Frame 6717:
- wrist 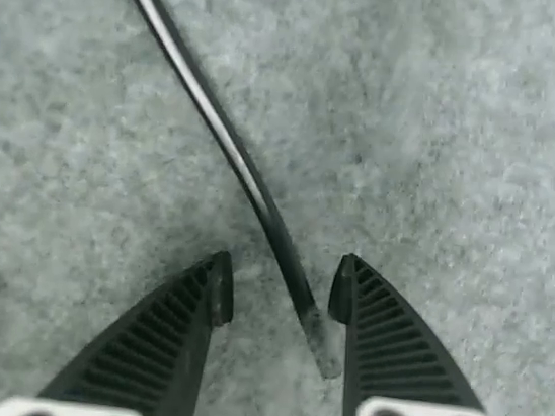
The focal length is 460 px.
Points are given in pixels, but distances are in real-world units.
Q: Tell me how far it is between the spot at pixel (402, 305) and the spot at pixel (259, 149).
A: About 53 millimetres.
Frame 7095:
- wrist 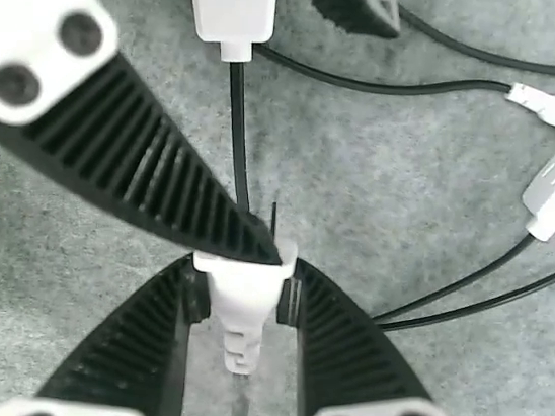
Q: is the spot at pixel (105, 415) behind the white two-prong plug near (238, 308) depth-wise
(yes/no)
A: No.
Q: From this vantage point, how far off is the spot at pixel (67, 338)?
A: About 261 millimetres.
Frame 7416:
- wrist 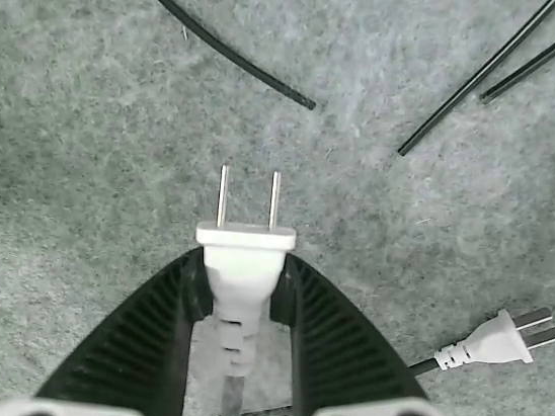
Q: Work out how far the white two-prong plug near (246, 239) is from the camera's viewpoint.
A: About 123 millimetres.
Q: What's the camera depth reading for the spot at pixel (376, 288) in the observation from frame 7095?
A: About 239 millimetres.
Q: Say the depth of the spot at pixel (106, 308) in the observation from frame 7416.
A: About 226 millimetres.
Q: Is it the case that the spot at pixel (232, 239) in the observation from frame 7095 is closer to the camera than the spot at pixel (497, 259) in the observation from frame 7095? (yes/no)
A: Yes.
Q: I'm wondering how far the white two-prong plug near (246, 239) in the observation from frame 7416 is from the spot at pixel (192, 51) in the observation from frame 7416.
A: About 82 millimetres.
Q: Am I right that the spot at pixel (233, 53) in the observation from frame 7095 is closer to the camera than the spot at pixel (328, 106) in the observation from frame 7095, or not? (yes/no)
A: Yes.
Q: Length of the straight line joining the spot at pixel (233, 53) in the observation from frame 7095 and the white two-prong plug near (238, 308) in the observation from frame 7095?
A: About 95 millimetres.
